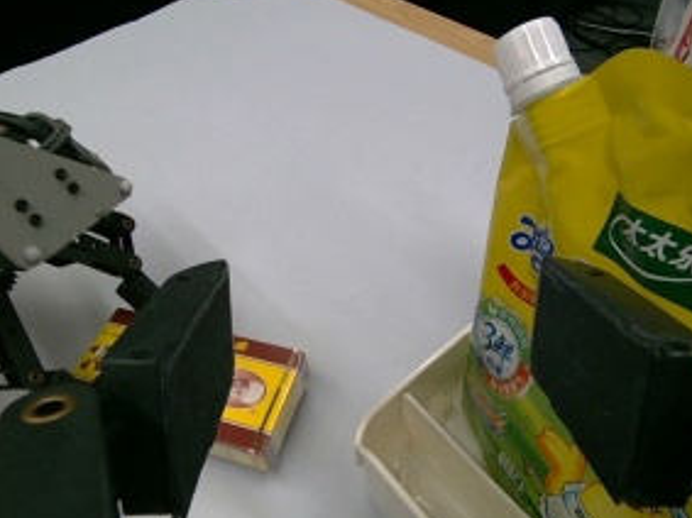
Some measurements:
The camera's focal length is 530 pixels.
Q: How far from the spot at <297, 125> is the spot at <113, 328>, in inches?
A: 9.4 inches
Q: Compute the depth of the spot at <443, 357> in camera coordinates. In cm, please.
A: 25.7 centimetres
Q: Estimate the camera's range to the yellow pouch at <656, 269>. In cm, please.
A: 13.6 centimetres
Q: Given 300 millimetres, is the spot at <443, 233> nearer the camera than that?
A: no
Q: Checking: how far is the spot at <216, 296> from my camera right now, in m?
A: 0.089 metres
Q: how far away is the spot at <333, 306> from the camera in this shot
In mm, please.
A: 339 millimetres
